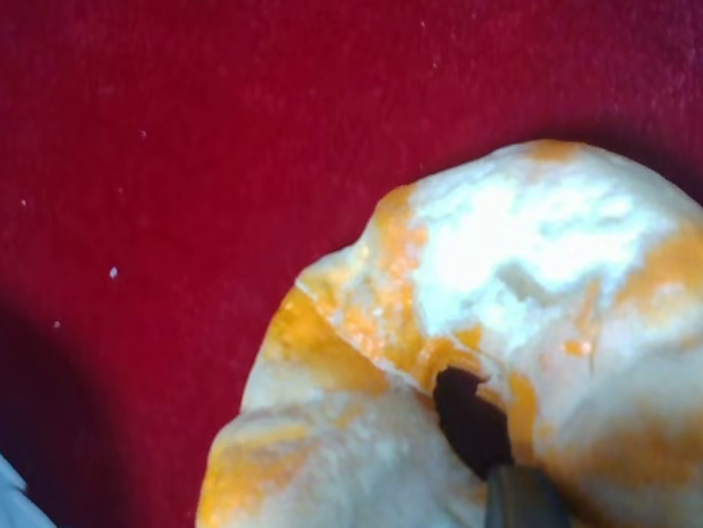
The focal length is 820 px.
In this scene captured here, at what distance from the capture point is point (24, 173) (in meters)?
0.17

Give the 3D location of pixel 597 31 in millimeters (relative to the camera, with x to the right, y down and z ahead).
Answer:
(46, -43, 155)

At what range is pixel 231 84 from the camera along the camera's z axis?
162 millimetres

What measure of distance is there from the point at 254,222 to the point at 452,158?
0.04 m

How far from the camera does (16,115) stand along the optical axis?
0.17 meters

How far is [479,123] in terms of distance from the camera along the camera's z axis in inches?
6.22

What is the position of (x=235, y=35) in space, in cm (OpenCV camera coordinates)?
(-2.3, -4.5, 16.2)

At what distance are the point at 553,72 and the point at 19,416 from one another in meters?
0.12

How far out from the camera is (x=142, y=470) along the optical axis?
0.16m

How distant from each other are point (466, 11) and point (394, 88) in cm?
2.0

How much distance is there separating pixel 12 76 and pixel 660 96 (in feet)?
0.42

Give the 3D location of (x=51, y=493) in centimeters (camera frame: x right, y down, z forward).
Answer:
(-6.0, 4.6, 16.5)

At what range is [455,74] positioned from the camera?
0.16m

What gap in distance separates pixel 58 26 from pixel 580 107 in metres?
0.10

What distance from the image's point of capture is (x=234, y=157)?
0.532 feet

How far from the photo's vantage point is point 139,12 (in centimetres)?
16.4

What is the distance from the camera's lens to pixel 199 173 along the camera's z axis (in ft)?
0.53
